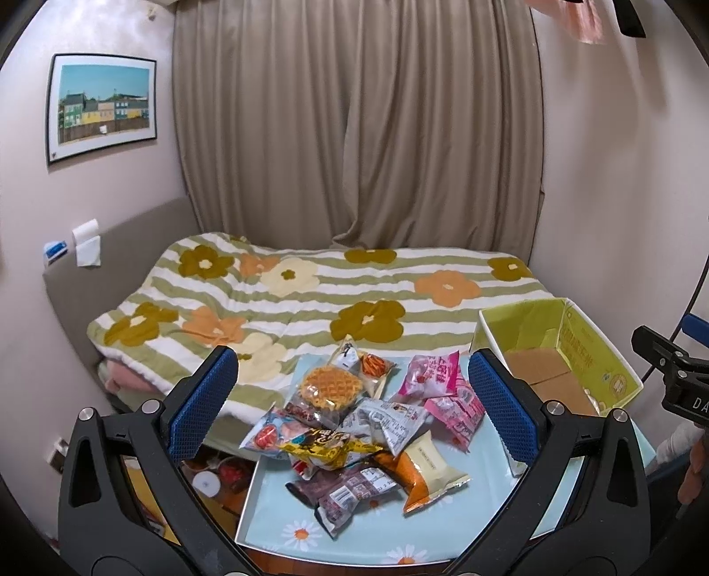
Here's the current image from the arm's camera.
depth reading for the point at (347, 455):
29.9 centimeters
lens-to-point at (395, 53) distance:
105.9 centimeters
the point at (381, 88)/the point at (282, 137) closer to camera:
the point at (381, 88)
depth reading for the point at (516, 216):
142.2 centimeters
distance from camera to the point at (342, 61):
114.2 centimeters
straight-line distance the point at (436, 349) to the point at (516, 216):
109.0 centimeters
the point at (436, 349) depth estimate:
83.4 centimeters
